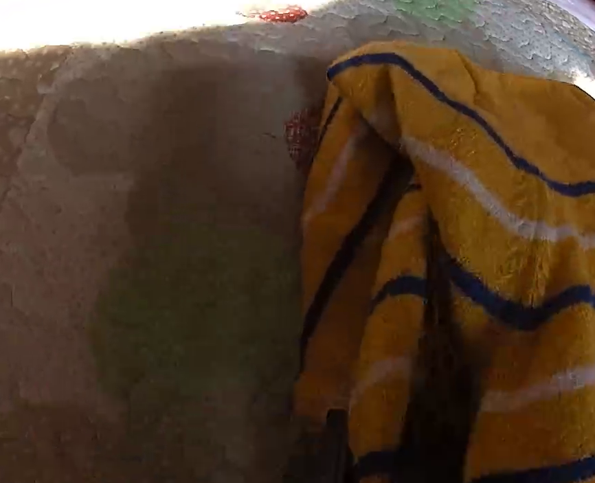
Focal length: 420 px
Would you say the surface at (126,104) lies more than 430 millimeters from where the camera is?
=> no
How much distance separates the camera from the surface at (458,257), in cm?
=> Close to 9.9 centimeters.
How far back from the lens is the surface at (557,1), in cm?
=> The depth is 39.5 centimeters.
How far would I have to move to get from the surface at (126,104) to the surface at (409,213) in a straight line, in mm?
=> Around 143 millimeters.
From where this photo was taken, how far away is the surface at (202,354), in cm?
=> The camera is 14.1 centimeters from the surface at (202,354).
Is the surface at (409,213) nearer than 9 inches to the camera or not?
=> yes
